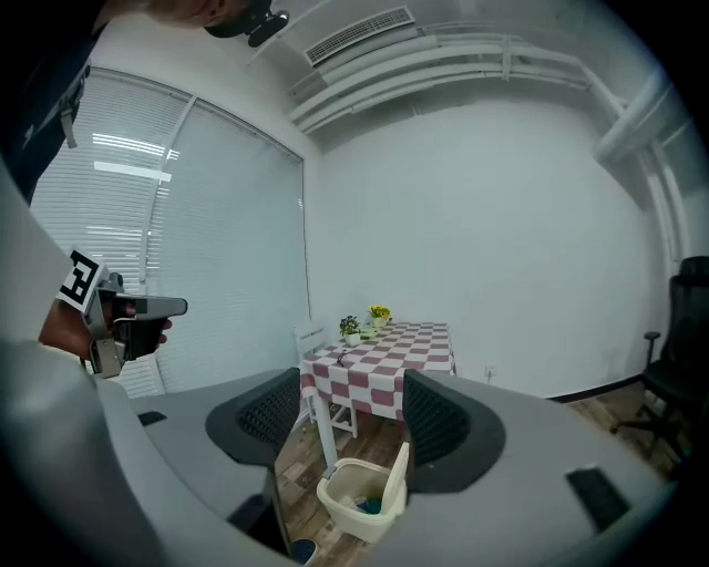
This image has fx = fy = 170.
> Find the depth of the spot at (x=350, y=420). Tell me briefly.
Looks like 1.12 m.
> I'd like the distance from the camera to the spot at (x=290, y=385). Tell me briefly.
0.08 m.
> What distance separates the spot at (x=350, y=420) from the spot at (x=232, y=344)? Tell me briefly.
I'd say 1.04 m.
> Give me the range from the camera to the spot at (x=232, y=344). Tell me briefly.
0.79 m, roughly.
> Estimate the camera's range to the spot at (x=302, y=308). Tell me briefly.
The spot at (x=302, y=308) sits about 1.28 m away.
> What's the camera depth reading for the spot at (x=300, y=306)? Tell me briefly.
Somewhere near 1.27 m.
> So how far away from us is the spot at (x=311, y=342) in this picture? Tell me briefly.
Maybe 1.24 m.
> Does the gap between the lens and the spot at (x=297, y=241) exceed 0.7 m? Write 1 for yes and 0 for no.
1
